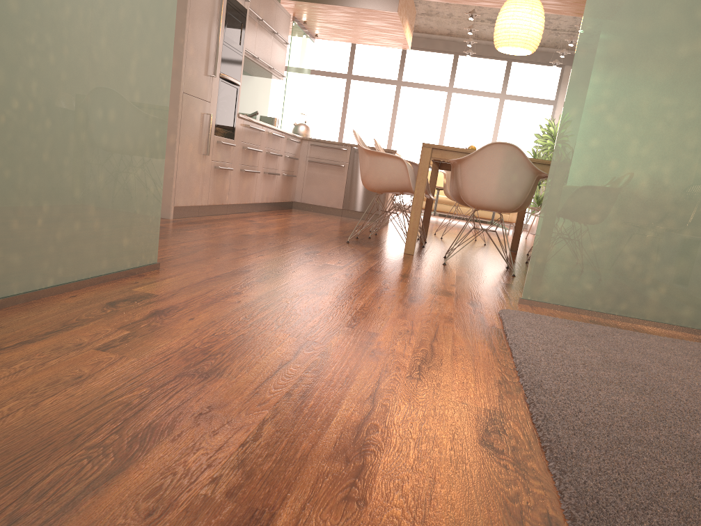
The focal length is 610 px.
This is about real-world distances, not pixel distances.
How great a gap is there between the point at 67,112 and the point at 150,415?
1145 millimetres

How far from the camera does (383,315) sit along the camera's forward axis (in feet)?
7.69

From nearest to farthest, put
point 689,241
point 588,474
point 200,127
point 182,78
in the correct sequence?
1. point 588,474
2. point 689,241
3. point 182,78
4. point 200,127

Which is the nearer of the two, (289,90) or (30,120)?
(30,120)

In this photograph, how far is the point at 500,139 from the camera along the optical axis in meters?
12.4

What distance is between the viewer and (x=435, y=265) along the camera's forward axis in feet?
13.8

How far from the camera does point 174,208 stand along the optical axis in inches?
183

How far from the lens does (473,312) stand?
2.70 m

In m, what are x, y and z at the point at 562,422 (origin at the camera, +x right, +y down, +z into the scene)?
(0.49, 0.37, 1.39)

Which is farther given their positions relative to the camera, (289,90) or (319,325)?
(289,90)

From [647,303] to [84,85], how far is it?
2.63 meters

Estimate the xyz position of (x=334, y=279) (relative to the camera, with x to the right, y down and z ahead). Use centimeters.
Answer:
(-8, 8, 301)

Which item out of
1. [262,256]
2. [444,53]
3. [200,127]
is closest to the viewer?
[262,256]

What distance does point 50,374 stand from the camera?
127 cm

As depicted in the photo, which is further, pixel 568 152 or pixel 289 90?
pixel 289 90

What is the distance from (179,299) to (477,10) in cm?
965

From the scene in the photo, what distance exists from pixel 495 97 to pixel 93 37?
11.3m

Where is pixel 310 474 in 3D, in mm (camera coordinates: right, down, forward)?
(-67, 354, 1004)

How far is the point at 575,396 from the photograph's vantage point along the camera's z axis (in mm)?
1607

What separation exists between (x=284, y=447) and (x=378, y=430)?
23 cm

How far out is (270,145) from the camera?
6673 millimetres

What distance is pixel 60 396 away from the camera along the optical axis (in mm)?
1164

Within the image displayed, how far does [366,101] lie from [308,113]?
1231 mm
